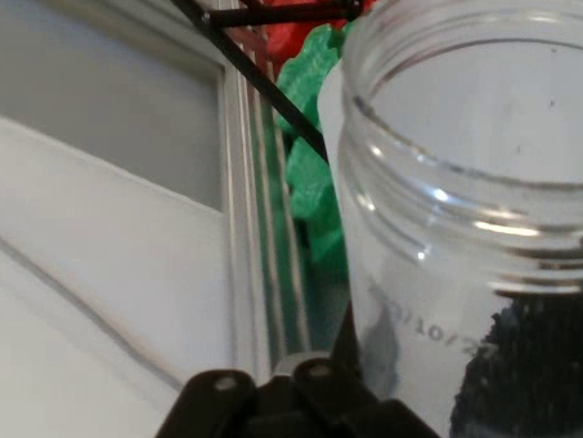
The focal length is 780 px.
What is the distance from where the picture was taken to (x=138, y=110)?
0.910 m

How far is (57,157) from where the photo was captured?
2.551ft

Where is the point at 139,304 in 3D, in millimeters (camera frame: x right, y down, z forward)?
(-136, 77, 716)

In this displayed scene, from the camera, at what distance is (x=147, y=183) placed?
0.836m

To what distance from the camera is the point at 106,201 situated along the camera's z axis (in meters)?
0.779

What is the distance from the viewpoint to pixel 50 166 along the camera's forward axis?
763 mm

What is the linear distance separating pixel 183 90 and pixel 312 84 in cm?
19.3

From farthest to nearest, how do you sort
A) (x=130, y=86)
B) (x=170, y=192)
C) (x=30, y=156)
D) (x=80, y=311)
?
1. (x=130, y=86)
2. (x=170, y=192)
3. (x=30, y=156)
4. (x=80, y=311)

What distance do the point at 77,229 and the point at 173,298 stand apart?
0.107 metres

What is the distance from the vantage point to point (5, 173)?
2.373ft

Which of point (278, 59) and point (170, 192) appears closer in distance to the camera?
point (170, 192)

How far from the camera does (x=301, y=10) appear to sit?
79.1 cm

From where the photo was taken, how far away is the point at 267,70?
1.008m

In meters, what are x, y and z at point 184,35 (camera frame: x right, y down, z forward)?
(-0.138, -0.239, 1.017)

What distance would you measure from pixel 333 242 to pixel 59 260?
26.9 cm

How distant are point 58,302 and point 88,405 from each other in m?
0.095

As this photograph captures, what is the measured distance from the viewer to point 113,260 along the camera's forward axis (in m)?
0.733

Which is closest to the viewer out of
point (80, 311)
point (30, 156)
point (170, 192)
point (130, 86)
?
point (80, 311)

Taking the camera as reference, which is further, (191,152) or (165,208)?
(191,152)

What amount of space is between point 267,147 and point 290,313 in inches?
9.64

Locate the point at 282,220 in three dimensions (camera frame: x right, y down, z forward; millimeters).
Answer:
(-9, 2, 811)

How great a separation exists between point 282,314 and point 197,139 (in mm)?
318
